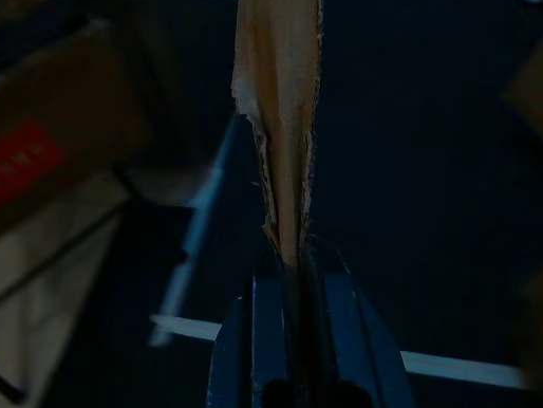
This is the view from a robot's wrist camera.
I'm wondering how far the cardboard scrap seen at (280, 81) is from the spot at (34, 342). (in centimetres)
95.3 cm

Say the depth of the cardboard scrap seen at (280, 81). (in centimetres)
9.4 cm

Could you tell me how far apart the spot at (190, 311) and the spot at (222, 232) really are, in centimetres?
18.7 cm

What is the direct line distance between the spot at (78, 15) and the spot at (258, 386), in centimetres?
50.0 cm

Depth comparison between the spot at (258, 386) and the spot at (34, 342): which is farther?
the spot at (34, 342)

